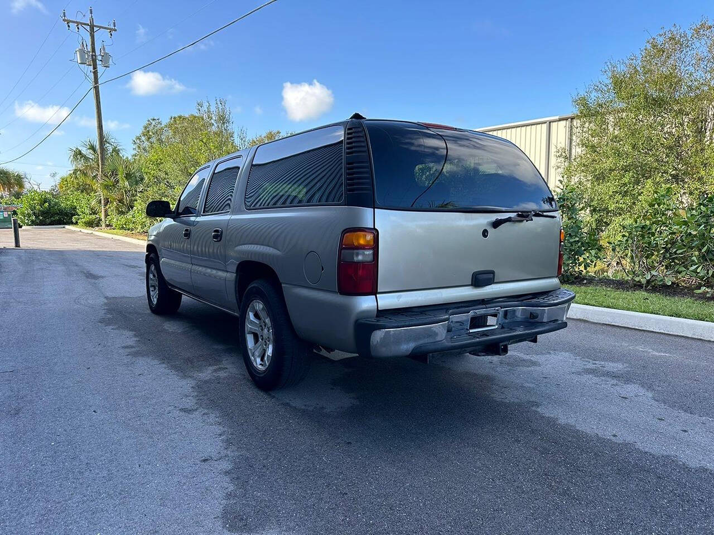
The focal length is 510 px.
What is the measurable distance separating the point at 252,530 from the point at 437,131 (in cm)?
274

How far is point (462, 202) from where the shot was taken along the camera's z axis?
11.3 ft

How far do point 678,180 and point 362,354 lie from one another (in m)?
12.9

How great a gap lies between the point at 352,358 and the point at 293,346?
4.24 feet

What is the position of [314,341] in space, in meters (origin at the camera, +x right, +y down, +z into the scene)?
(-0.28, 0.49, 3.38)

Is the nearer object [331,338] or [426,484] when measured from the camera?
[426,484]

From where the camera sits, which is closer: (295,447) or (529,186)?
(295,447)

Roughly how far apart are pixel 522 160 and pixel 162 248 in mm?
4362

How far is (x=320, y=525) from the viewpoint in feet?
7.66

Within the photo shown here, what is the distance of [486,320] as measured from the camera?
338cm

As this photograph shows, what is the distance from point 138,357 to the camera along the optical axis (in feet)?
16.1

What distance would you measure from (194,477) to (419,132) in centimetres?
256

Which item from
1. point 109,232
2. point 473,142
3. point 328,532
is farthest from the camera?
point 109,232

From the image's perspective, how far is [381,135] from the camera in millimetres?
3350

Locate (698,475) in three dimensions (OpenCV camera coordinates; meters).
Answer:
(1.86, 1.13, 2.79)

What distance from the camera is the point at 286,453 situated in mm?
3004

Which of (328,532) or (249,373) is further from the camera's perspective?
(249,373)

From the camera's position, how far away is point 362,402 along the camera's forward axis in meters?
3.80

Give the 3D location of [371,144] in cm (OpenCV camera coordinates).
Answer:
(9, -78, 327)

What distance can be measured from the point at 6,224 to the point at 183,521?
134 feet

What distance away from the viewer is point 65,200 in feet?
133

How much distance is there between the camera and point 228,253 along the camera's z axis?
4441 mm

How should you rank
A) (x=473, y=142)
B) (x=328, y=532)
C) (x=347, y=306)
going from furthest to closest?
(x=473, y=142)
(x=347, y=306)
(x=328, y=532)
